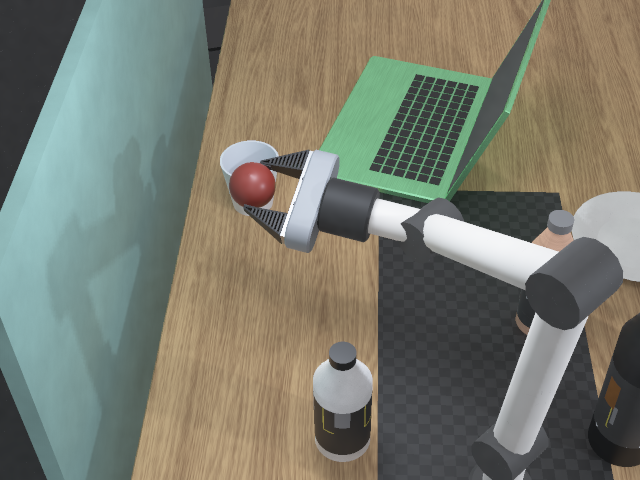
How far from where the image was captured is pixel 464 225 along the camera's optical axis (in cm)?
101.1

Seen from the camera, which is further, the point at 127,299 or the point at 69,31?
the point at 69,31

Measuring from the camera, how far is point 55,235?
1.026 meters

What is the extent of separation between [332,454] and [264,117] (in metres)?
0.663

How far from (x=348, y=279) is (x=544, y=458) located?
0.366m

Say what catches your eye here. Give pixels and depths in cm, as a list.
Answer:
- ball [252,185]: 113.0 cm
- bottle [342,404]: 104.9 cm

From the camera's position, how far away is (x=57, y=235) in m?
1.033

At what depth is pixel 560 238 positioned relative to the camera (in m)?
1.147

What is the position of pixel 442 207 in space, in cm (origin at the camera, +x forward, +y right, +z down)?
(110.9, 14.2, -3.8)

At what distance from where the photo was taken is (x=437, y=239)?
1.044 metres

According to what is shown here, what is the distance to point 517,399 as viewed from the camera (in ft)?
3.015

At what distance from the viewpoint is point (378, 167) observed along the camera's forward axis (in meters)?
1.481

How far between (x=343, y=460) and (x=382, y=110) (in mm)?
660

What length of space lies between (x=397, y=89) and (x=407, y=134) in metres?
0.122

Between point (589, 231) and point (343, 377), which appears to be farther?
point (589, 231)

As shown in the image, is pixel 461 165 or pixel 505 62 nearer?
pixel 461 165

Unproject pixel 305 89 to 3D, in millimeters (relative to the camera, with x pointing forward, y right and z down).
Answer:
(1647, -25, -259)

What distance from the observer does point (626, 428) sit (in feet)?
3.508
